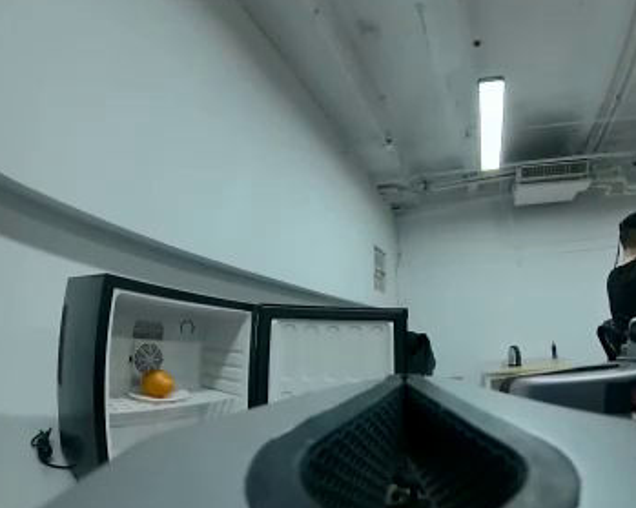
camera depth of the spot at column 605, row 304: 2.12 m
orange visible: yes
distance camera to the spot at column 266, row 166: 1.85 m
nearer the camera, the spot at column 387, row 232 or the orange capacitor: not in the image
